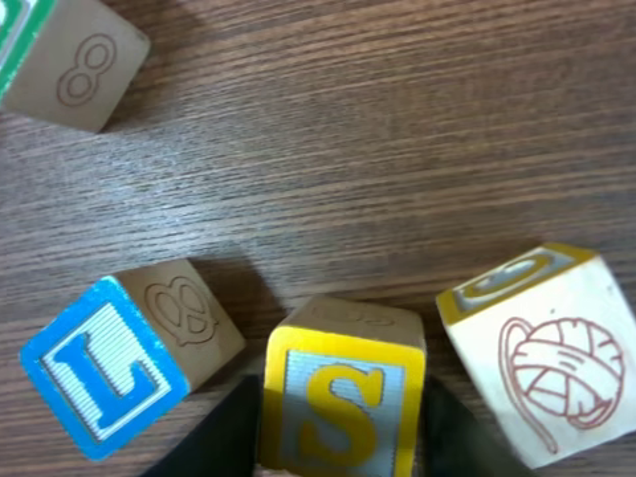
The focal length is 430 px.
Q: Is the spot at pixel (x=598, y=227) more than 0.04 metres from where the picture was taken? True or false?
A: true
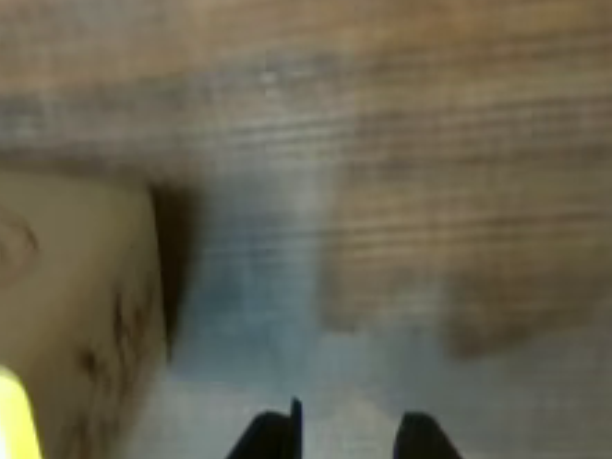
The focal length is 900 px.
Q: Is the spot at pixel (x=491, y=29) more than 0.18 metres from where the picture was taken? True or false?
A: false
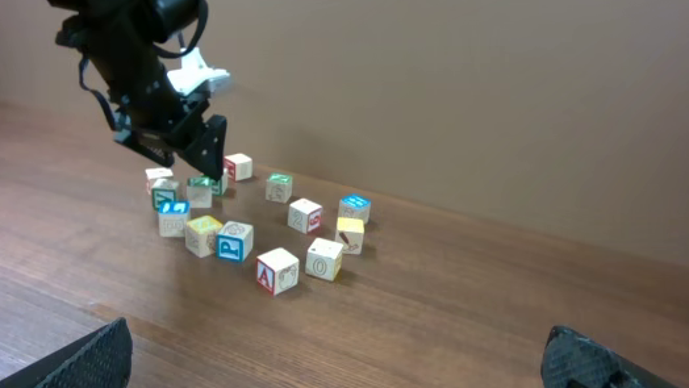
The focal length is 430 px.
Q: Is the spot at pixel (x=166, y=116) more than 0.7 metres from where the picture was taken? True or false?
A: false
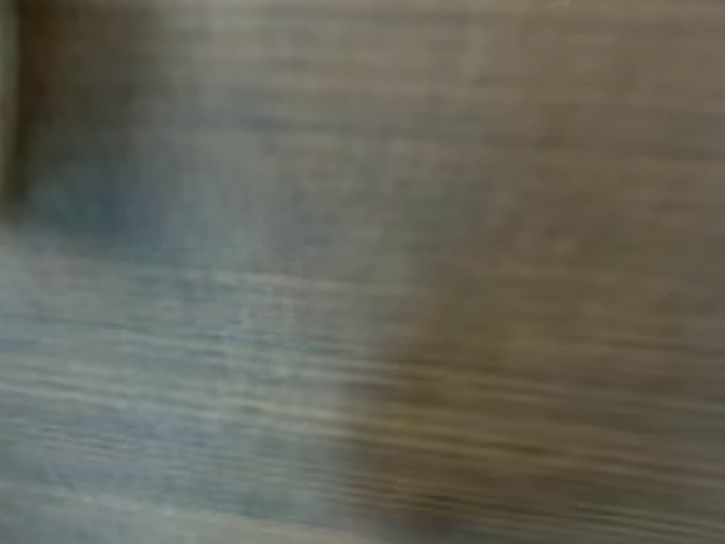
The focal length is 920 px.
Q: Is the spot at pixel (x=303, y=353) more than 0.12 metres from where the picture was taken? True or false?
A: false
